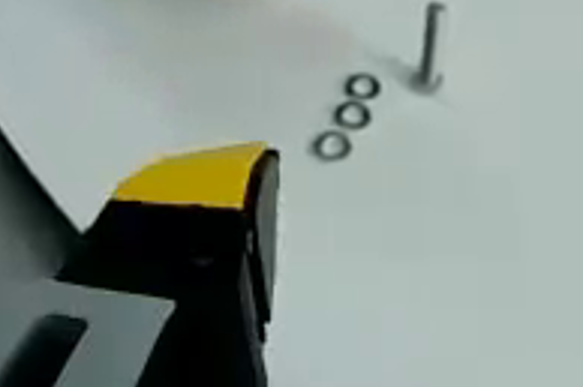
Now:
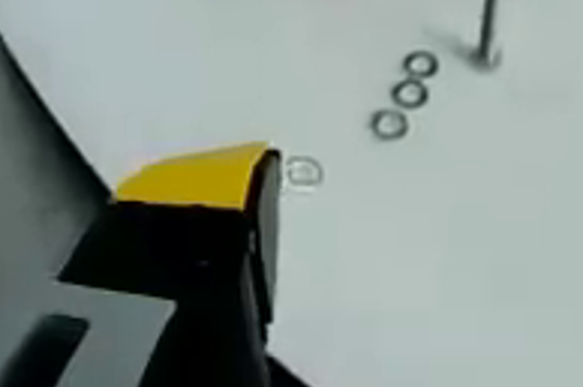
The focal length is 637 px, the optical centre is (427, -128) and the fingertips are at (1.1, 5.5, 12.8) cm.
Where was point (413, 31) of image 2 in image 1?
[355, 53]
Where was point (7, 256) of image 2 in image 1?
out of view
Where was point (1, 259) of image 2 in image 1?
out of view
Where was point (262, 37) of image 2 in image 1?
[207, 59]
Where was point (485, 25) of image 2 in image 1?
[426, 48]
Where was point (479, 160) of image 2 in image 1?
[425, 180]
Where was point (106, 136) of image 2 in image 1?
[53, 157]
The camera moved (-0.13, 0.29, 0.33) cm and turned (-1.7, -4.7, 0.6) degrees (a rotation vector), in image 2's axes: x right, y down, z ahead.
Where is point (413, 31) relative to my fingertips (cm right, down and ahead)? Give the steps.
Match in image 1: (355, 53)
Lens distortion: small
Without the rotation = (355, 53) rotated by (1.7, 4.7, -0.6) degrees = (410, 32)
Parallax in x = 410 − 413 = -3 px, too small to triangulate
Estimated depth ≈ 34.9 cm
Right of the camera ≈ -0.8 cm
Down from the camera ≈ 9.0 cm
Offset = (right, down, depth) − fingertips = (-0.8, 9.0, 34.9) − (1.1, 5.5, 12.8) = (-1.9, 3.5, 22.1) cm
Between the fingers? no
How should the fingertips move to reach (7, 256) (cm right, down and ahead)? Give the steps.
Match in image 1: out of view, so can't triangulate
Estimated depth ≈ 20.5 cm
Right of the camera ≈ -19.5 cm
Down from the camera ≈ 17.9 cm
Offset = (right, down, depth) − fingertips = (-19.5, 17.9, 20.5) − (1.1, 5.5, 12.8) = (-20.6, 12.4, 7.7) cm
Between the fingers? no
